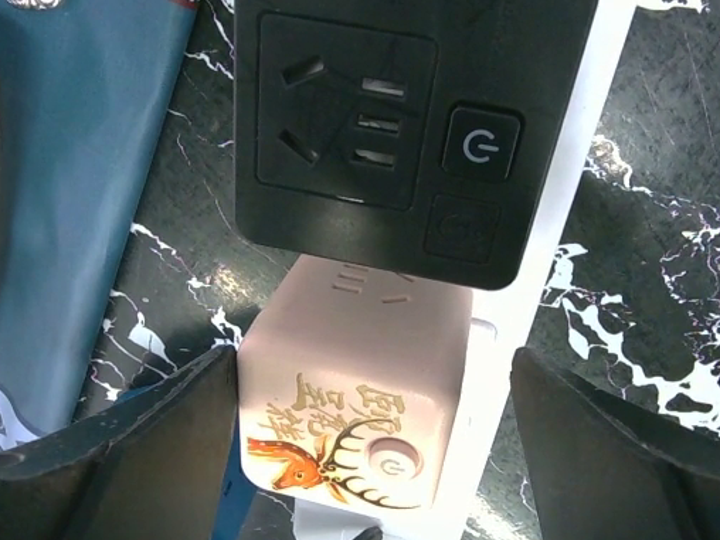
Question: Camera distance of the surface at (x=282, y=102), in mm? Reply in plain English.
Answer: It's about 100 millimeters away.

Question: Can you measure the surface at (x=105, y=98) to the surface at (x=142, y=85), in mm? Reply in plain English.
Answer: It's about 17 millimeters.

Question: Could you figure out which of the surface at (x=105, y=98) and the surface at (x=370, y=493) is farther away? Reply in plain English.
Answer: The surface at (x=105, y=98) lies farther out.

